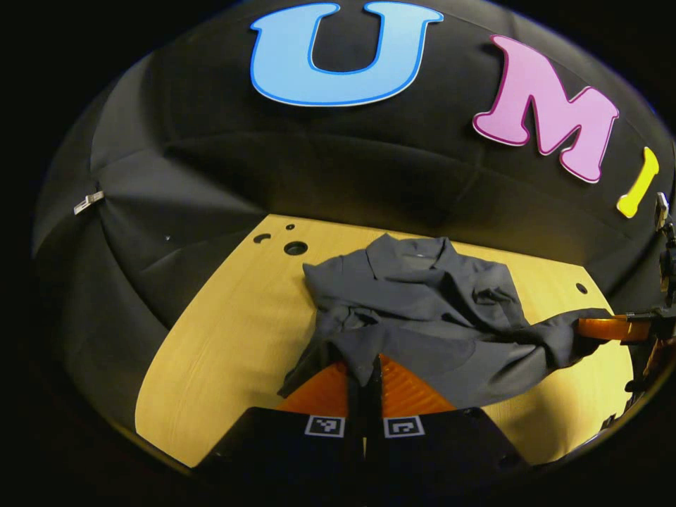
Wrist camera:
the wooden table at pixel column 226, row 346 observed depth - 29.3 centimetres
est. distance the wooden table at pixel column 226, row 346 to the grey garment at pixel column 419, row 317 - 30.5 centimetres
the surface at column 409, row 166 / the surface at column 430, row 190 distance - 7.8 centimetres
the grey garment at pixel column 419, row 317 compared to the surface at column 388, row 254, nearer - The grey garment at pixel column 419, row 317
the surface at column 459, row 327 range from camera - 30.5 centimetres
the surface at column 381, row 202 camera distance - 49.0 centimetres
